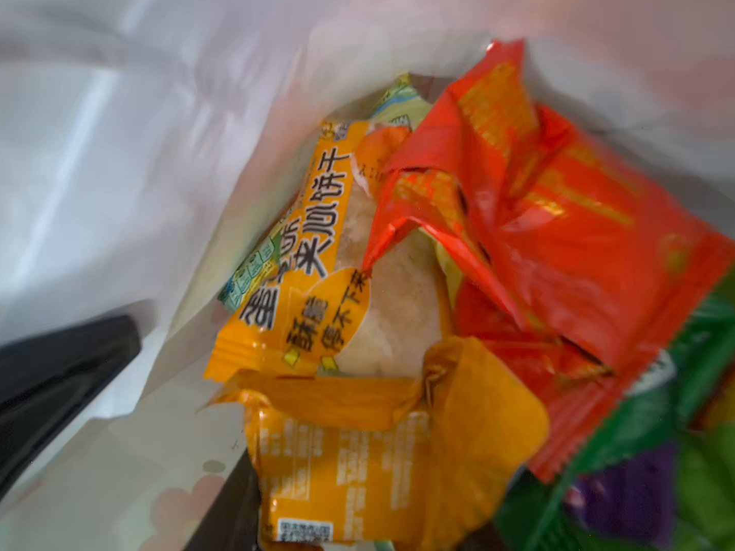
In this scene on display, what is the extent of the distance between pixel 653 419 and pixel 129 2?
0.15 metres

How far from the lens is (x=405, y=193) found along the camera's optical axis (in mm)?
85

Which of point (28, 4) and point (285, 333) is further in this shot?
point (285, 333)

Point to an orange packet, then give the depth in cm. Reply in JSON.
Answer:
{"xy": [372, 456], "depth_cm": 7.8}

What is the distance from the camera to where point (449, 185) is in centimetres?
8.3

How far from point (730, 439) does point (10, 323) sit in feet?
0.53

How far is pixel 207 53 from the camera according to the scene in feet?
0.20

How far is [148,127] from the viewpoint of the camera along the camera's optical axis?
60mm

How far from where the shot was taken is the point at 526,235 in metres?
0.10

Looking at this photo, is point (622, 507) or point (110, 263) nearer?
point (110, 263)

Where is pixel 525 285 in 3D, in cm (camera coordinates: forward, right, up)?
(9.1, 4.0, -0.2)

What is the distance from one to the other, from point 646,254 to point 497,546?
75 millimetres

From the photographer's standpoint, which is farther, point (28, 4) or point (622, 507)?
point (622, 507)

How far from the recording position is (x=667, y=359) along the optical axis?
0.345 ft

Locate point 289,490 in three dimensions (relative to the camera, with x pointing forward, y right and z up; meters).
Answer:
(0.078, -0.018, -0.045)

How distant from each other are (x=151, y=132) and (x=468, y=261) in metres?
0.07

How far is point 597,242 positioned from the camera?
0.09 m

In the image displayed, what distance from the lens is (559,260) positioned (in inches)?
3.64
